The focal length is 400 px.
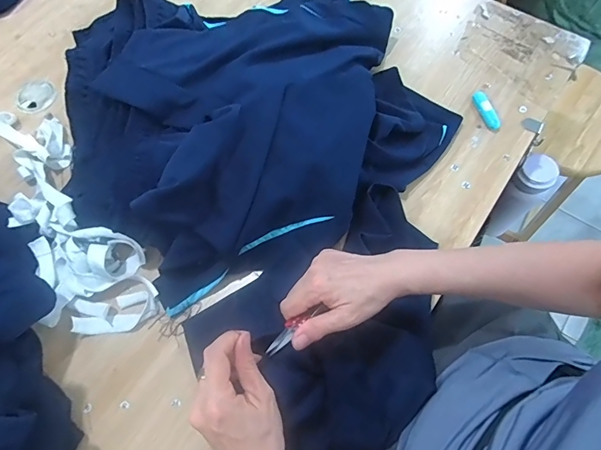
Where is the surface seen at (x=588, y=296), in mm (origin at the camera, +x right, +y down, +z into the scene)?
(258, 64, 350)

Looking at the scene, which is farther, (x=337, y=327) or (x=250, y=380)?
(x=337, y=327)

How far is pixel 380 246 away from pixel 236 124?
0.772 ft

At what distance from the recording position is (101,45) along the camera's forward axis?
0.519 m

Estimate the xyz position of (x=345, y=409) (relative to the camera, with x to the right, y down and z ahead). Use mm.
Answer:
(46, 189, 402)

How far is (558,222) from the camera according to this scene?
133.0 centimetres

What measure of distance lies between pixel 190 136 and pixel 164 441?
0.356 meters

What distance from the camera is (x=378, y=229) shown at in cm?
51.9

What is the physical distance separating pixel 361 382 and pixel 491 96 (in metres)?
0.477

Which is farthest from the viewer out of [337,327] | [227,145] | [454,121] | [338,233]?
[454,121]

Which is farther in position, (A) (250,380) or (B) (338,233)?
(B) (338,233)

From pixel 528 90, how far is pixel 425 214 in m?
0.271

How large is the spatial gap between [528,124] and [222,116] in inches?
17.99

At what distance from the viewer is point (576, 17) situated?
1284mm

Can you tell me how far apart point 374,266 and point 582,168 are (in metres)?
0.646

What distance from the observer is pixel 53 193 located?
1.801 feet

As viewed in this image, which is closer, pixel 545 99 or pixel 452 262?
pixel 452 262

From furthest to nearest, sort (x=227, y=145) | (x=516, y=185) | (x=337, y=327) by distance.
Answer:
(x=516, y=185), (x=227, y=145), (x=337, y=327)

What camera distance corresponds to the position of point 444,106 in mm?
600

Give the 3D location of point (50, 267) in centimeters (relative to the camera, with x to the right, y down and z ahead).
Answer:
(-32.2, 5.6, 51.5)

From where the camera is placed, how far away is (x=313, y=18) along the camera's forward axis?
0.564 m

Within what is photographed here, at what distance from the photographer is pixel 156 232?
1.570ft

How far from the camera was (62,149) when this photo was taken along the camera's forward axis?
23.67 inches
